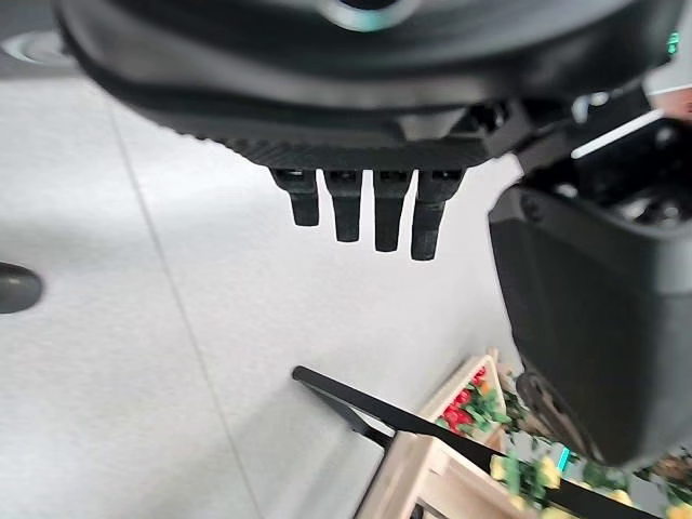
How far back is the spot at (415,430) relative to the spot at (456,483), as seen by the camera, in mm? Tell me briefly.

Close to 131 mm.

So how far is the spot at (295,500) from the spot at (560,288), in mm? Tell me briefly.

Just about 908 mm.

Please tell me whether the spot at (560,288) or the spot at (138,493) is farther from the camera. Answer in a sentence.

The more distant is the spot at (138,493).

For this image, determine the depth of the spot at (212,317). Give it in mm. Tell me briefly.

Looks like 616 mm.

Ranking the spot at (295,500) and the spot at (78,351) by distance from the camera, which comes out farther? Answer in a sentence.

The spot at (295,500) sits farther back.

Work out how far the spot at (138,493) is from the spot at (78,351). Give it in mm. Tell me briefly.

~257 mm

